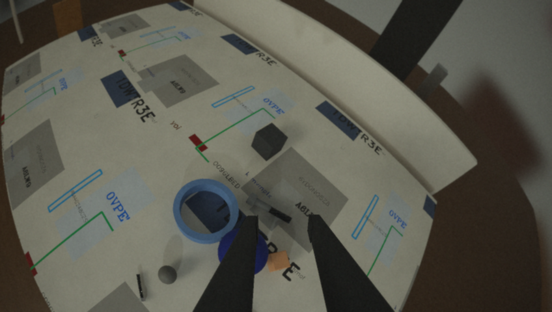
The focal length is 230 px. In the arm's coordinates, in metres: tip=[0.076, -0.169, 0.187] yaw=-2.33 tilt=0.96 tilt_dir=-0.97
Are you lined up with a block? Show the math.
Block: at (278, 261)
Where the gripper would land if lowered vertically: (250, 252)
Gap right in the image ≈ 0.047 m
Gap up in the image ≈ -0.004 m
Image right, in the arm's axes = (cos(yaw), sin(yaw)) = (cos(-2.33), sin(-2.33)) = (-0.688, -0.725)
Image up, in the arm's axes = (-sin(yaw), cos(yaw)) = (0.725, -0.688)
Move = gap right × image right + gap up × image up = 0.047 × (-0.688, -0.725) + (-0.004) × (0.725, -0.688) = (-0.035, -0.031) m
Goal = tip + move = (0.076, -0.169) + (-0.035, -0.031) = (0.041, -0.200) m
Distance to move = √((-0.035)² + (-0.031)²) = 0.047 m
Lined up (within 0.02 m)? 0.047 ≥ 0.02, so no
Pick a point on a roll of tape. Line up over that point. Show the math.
Roll of tape: at (210, 188)
Where the gripper would land if lowered vertically: (250, 252)
Gap right in the image ≈ -0.055 m
Gap up in the image ≈ 0.103 m
Image right, in the arm's axes = (cos(yaw), sin(yaw)) = (cos(-2.33), sin(-2.33)) = (-0.688, -0.725)
Image up, in the arm's axes = (-sin(yaw), cos(yaw)) = (0.725, -0.688)
Move = gap right × image right + gap up × image up = -0.055 × (-0.688, -0.725) + 0.103 × (0.725, -0.688) = (0.113, -0.031) m
Goal = tip + move = (0.076, -0.169) + (0.113, -0.031) = (0.189, -0.200) m
Distance to move = √(0.113² + (-0.031)²) = 0.117 m
Already lined up (within 0.02 m)? 0.117 ≥ 0.02, so no
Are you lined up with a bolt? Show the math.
Bolt: at (267, 207)
Where the gripper would land if lowered vertically: (250, 252)
Gap right in the image ≈ 0.035 m
Gap up in the image ≈ 0.081 m
Image right, in the arm's axes = (cos(yaw), sin(yaw)) = (cos(-2.33), sin(-2.33)) = (-0.688, -0.725)
Image up, in the arm's axes = (-sin(yaw), cos(yaw)) = (0.725, -0.688)
Move = gap right × image right + gap up × image up = 0.035 × (-0.688, -0.725) + 0.081 × (0.725, -0.688) = (0.035, -0.081) m
Goal = tip + move = (0.076, -0.169) + (0.035, -0.081) = (0.111, -0.250) m
Distance to move = √(0.035² + (-0.081)²) = 0.088 m
Lined up (within 0.02 m)? 0.088 ≥ 0.02, so no
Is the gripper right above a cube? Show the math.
Cube: at (269, 141)
Where the gripper would land if lowered vertically: (250, 252)
Gap right in the image ≈ 0.030 m
Gap up in the image ≈ 0.190 m
Image right, in the arm's axes = (cos(yaw), sin(yaw)) = (cos(-2.33), sin(-2.33)) = (-0.688, -0.725)
Image up, in the arm's axes = (-sin(yaw), cos(yaw)) = (0.725, -0.688)
Move = gap right × image right + gap up × image up = 0.030 × (-0.688, -0.725) + 0.190 × (0.725, -0.688) = (0.117, -0.152) m
Goal = tip + move = (0.076, -0.169) + (0.117, -0.152) = (0.193, -0.321) m
Distance to move = √(0.117² + (-0.152)²) = 0.192 m
Lined up (within 0.02 m)? 0.192 ≥ 0.02, so no
